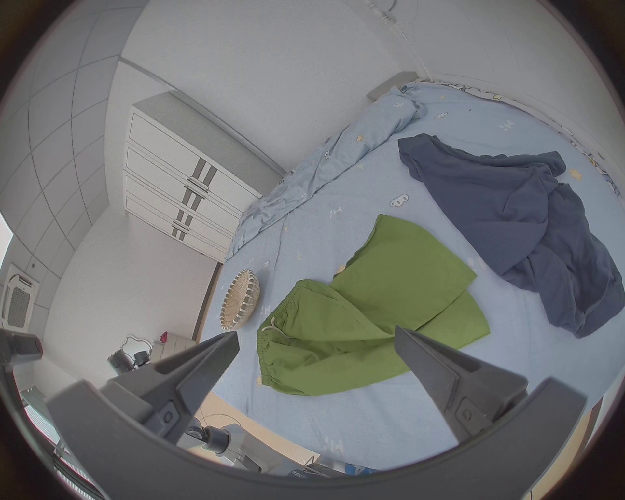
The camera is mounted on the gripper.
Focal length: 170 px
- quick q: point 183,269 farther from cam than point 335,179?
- yes
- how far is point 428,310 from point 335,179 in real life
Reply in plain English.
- Estimated: 2.1 ft.
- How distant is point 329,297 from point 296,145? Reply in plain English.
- ~5.5 ft
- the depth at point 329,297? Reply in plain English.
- Approximately 1.2 ft.
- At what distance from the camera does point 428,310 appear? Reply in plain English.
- Approximately 0.8 ft.
